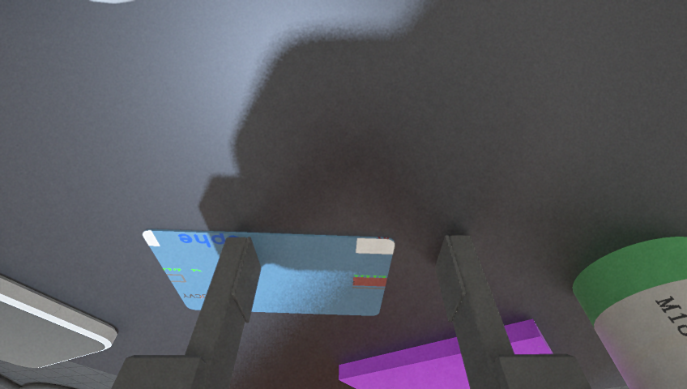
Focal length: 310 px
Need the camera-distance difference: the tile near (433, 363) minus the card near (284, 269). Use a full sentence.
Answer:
From the viewpoint, the tile near (433, 363) is farther than the card near (284, 269) by approximately 41 millimeters.
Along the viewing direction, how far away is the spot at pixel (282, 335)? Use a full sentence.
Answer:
The camera is separated from the spot at pixel (282, 335) by 159 millimeters.
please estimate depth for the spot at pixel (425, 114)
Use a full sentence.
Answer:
Relative to the camera, the spot at pixel (425, 114) sits at a depth of 74 millimeters.
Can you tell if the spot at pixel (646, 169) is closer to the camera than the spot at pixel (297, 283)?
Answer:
yes
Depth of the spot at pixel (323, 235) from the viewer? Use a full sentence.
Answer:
The range from the camera to the spot at pixel (323, 235) is 105 millimeters.
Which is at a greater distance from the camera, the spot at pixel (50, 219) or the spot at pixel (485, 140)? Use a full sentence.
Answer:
As for the spot at pixel (50, 219) and the spot at pixel (485, 140), the farther away is the spot at pixel (50, 219).
